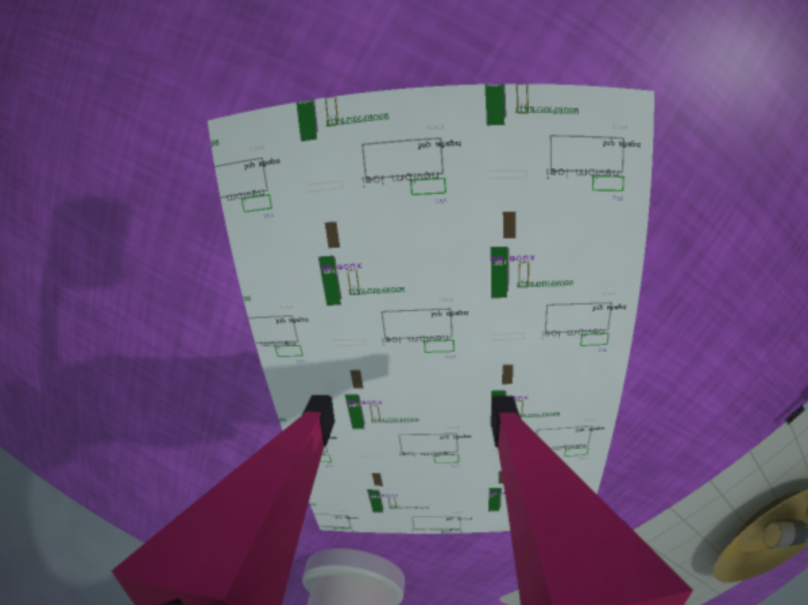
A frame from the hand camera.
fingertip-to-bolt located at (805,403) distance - 11.3 in
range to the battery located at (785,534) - 11.5 in
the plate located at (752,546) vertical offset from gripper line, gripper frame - down by 9.4 in
